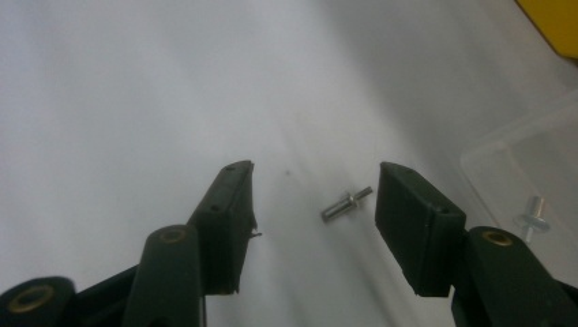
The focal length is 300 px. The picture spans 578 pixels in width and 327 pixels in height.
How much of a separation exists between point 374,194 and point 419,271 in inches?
2.10

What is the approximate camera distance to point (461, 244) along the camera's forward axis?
0.068 m

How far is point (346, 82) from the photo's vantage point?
135mm

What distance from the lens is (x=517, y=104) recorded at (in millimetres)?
134

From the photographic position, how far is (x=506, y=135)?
0.130 metres

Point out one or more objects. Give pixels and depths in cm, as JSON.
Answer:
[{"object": "small silver metal screw", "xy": [346, 203], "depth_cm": 12.1}]

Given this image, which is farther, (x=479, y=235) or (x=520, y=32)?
(x=520, y=32)

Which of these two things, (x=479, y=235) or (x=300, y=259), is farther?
(x=300, y=259)

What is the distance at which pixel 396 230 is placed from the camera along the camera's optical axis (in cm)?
8.5

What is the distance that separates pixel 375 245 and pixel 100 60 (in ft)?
0.486

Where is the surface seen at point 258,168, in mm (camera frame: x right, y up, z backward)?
(-13, -2, -126)

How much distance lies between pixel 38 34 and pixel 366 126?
159 millimetres

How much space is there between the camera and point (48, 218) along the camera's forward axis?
121mm

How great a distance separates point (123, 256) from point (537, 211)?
171mm

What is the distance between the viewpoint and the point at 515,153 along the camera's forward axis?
0.128 metres

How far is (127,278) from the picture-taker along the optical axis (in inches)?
2.41

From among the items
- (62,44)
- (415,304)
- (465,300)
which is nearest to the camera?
(465,300)

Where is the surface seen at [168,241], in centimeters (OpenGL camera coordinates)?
(-2.5, -1.6, -6.2)
